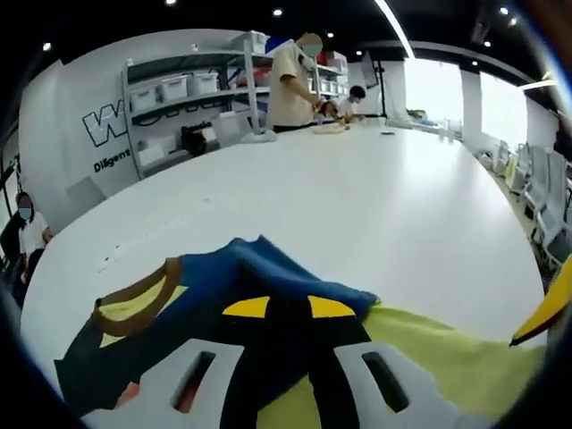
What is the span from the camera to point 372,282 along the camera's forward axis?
0.150 m

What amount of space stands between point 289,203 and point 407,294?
21.3 centimetres

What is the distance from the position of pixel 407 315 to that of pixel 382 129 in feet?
4.657

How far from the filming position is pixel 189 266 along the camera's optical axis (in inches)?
7.03

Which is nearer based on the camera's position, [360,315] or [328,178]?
[360,315]

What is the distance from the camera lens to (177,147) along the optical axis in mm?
1876

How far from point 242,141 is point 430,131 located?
108.52 inches

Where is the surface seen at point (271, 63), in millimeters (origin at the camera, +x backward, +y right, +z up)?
(-2268, -303, 2346)

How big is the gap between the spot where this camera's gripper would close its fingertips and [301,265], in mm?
58

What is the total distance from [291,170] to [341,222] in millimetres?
241

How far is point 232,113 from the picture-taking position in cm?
198.5

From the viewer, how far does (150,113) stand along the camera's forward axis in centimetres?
148.1

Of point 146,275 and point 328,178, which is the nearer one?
point 146,275

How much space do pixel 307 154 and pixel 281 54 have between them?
1028mm

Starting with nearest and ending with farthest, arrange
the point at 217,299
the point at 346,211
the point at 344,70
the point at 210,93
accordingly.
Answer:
the point at 217,299 → the point at 346,211 → the point at 210,93 → the point at 344,70

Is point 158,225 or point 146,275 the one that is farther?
point 158,225

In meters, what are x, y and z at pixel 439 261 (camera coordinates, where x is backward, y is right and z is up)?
(-0.152, 0.159, -0.050)

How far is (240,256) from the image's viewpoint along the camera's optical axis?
17.2cm

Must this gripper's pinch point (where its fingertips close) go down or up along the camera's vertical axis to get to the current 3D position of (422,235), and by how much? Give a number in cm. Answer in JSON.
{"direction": "up", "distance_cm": 2.4}

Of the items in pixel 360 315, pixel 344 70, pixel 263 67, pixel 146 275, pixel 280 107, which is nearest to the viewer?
pixel 360 315

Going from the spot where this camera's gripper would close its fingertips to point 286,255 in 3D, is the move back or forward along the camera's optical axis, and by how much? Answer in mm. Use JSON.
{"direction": "forward", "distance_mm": 68}

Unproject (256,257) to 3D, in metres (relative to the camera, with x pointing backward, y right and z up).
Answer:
(-0.170, -0.031, -0.040)

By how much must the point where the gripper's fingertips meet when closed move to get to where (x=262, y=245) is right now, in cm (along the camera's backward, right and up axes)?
(-8.2, -2.9, 1.6)

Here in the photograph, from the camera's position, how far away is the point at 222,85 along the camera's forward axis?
219.0 cm

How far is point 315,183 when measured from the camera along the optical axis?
0.355 meters

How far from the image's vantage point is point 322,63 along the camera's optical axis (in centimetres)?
338.6

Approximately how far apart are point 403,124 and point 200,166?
2.977 meters
